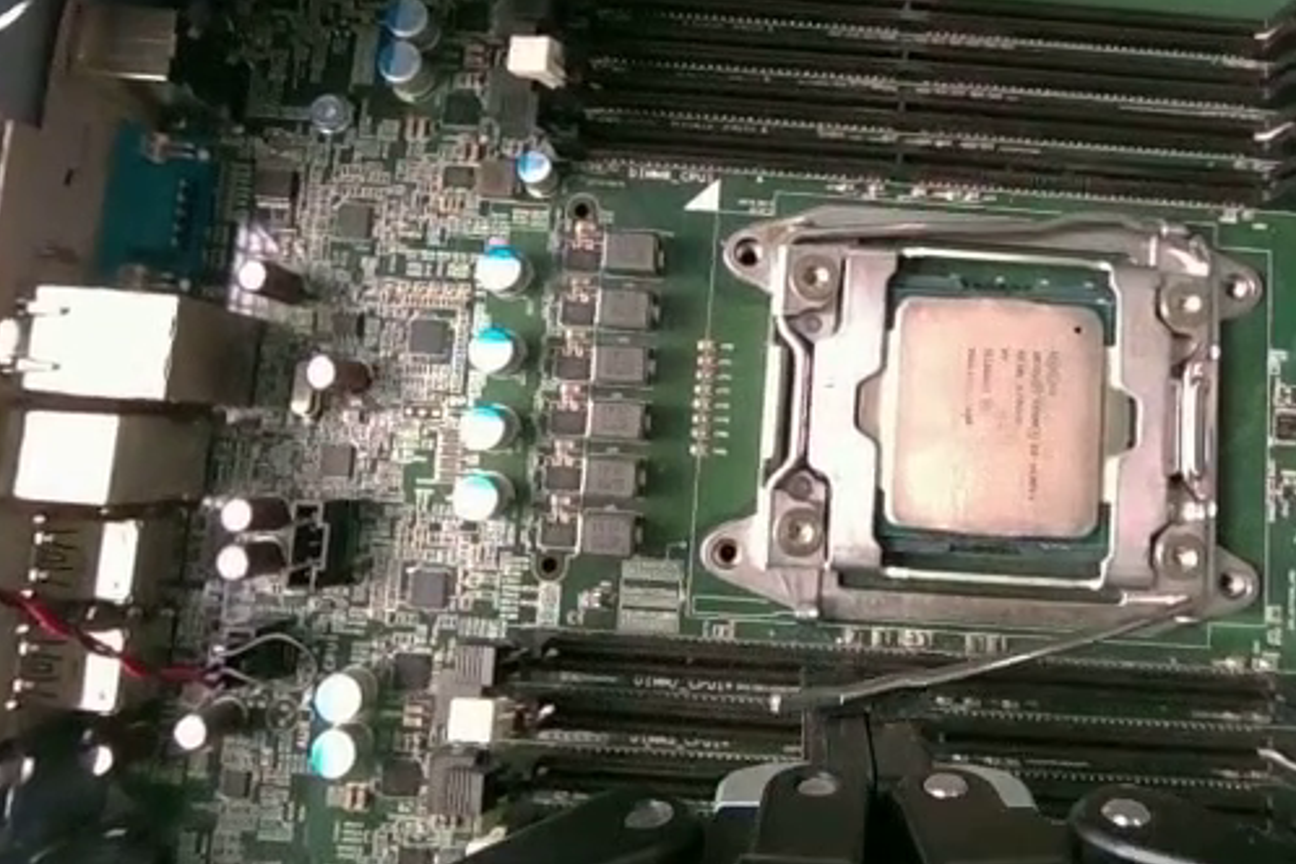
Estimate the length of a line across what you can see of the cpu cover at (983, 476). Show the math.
Actual span ≈ 7.5 cm
Opposite edges: (977, 624), (995, 218)
Apparent span = √((995 - 977)² + (624 - 218)²) = 406 px
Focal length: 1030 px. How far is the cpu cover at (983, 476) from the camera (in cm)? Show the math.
Depth = focal length × actual span / apparent span = 1030 × 7.5 / 406 = 19.0 cm
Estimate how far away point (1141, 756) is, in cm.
18.2
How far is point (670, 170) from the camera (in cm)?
19.8
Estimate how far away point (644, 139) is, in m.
0.196
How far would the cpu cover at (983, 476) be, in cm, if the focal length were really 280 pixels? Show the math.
Depth = focal length × actual span / apparent span = 280 × 7.5 / 406 = 5.2 cm
